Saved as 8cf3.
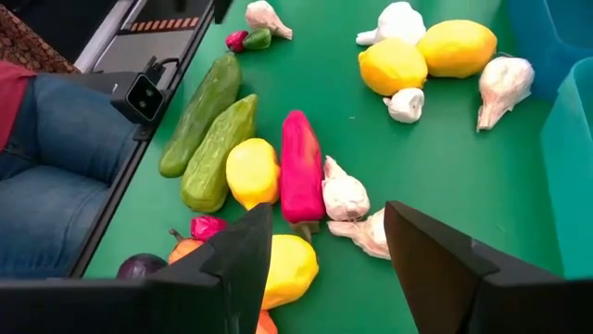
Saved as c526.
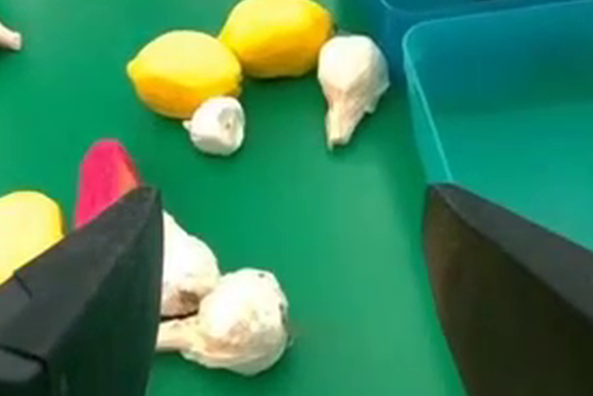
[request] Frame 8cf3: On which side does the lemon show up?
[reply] Right
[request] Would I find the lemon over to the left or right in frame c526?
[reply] Left
